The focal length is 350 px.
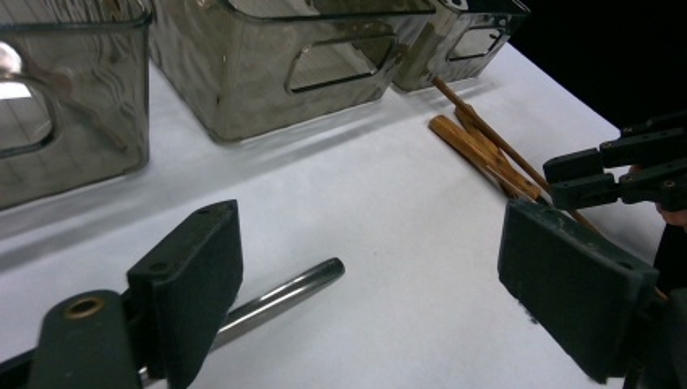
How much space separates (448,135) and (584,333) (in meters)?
0.223

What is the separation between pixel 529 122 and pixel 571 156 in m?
0.106

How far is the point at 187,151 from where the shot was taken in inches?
7.29

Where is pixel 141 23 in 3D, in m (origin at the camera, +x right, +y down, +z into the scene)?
(-0.066, -0.056, 0.115)

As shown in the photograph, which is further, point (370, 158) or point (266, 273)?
point (370, 158)

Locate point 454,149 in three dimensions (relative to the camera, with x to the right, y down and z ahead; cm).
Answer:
(9.0, -3.7, 28.6)

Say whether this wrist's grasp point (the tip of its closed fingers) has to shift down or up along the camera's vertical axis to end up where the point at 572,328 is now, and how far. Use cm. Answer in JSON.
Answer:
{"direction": "down", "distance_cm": 2.1}

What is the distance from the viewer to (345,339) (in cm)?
15.7

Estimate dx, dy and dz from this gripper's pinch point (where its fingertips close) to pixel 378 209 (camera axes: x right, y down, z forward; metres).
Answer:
(0.012, 0.002, 0.099)

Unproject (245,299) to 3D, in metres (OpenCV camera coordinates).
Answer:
(-0.042, 0.045, 0.151)

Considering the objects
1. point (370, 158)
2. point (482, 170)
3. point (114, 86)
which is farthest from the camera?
point (482, 170)

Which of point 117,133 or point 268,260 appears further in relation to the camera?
point 268,260

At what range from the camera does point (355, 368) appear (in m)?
0.151

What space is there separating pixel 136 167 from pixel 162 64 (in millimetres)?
75

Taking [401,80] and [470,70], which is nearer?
[401,80]

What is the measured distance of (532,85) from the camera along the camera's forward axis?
0.444 metres

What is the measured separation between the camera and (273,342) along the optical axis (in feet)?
0.474

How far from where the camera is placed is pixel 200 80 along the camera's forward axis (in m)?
0.179

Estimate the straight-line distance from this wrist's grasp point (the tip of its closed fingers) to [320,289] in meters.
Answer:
0.068

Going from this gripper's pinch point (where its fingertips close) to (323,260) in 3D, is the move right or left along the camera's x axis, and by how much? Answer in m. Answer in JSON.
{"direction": "left", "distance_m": 0.020}

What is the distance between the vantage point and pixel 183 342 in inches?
2.66

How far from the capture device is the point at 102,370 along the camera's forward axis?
0.047 m

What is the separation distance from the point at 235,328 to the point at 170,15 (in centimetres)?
15.3

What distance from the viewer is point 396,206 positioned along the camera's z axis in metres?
0.220

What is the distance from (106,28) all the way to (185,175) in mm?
80

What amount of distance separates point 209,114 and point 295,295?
4.13 inches

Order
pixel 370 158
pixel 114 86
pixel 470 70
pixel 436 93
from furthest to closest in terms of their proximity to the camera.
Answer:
pixel 470 70 → pixel 436 93 → pixel 370 158 → pixel 114 86
